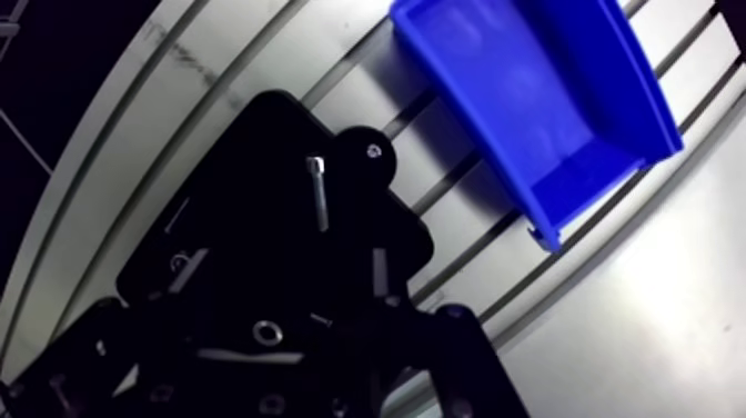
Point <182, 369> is 0.190 m above the table.
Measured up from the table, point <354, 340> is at 0.173 m.
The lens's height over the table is 0.264 m.
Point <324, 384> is 0.190 m above the table.
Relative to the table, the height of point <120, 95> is 0.000 m.
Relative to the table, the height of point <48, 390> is 0.200 m.
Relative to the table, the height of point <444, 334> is 0.166 m.
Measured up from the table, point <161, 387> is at 0.197 m.
